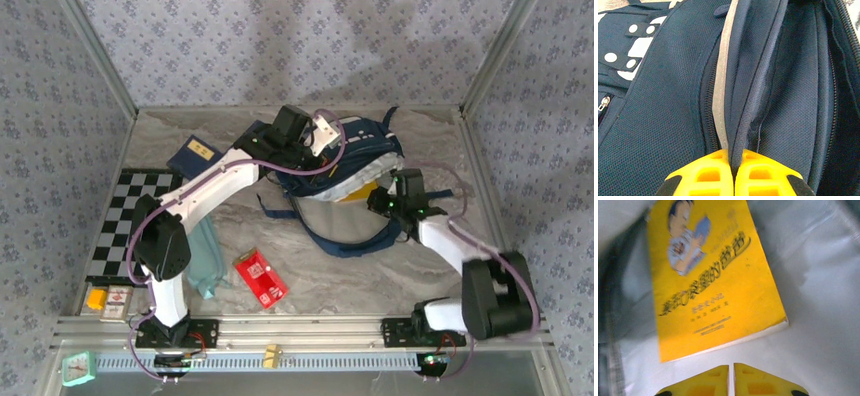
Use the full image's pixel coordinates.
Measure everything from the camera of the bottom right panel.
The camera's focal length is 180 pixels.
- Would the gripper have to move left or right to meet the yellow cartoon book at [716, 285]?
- left
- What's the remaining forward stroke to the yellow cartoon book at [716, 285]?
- Roughly 0.078 meters ahead of the tips.
